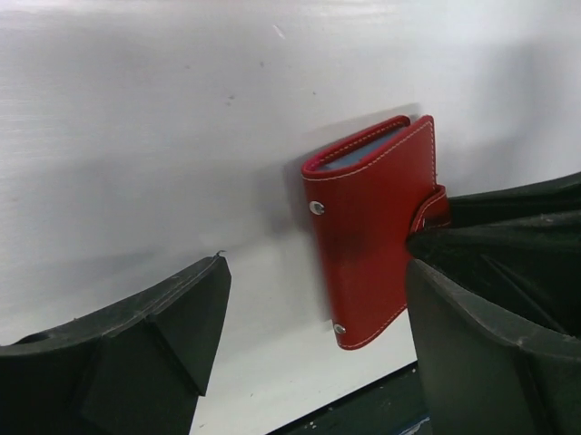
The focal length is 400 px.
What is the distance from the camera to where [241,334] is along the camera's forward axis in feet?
0.652

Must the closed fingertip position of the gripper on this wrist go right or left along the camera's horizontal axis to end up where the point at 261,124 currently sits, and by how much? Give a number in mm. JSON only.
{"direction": "left", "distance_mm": 21}

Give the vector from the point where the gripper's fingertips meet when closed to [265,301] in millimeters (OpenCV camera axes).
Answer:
(-22, 24, 49)

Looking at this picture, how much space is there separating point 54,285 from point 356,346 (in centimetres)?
13.9

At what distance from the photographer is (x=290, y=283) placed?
0.201 meters

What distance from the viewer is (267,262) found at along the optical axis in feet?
0.623

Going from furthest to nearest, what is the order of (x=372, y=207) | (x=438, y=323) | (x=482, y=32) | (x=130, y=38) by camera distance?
(x=482, y=32)
(x=372, y=207)
(x=130, y=38)
(x=438, y=323)

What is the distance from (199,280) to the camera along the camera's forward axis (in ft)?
0.392

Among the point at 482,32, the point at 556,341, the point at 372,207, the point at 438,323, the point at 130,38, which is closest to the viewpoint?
the point at 556,341

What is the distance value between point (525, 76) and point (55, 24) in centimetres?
23.4

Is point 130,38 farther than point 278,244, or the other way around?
point 278,244

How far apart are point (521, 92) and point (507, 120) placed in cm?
1.8

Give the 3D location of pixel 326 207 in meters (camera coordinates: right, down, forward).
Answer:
(0.016, -0.004, 0.168)

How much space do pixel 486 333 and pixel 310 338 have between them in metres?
0.158

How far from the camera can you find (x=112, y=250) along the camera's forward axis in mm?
156

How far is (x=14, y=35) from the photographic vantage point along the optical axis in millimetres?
121

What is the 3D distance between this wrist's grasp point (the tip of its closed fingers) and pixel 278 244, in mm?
43

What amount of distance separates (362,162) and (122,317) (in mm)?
109

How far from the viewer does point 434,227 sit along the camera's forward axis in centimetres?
20.1

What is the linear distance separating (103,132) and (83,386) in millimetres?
97

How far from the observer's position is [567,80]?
0.243m

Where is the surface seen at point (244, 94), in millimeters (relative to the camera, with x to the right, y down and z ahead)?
(-18, -48, 156)

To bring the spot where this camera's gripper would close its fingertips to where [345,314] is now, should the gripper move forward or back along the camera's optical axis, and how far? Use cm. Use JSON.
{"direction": "forward", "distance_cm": 4.5}

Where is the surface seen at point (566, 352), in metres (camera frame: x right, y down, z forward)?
(0.043, 0.021, 0.057)

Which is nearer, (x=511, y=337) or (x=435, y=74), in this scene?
(x=511, y=337)

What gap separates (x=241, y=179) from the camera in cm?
16.8

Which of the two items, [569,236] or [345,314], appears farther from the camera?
[345,314]
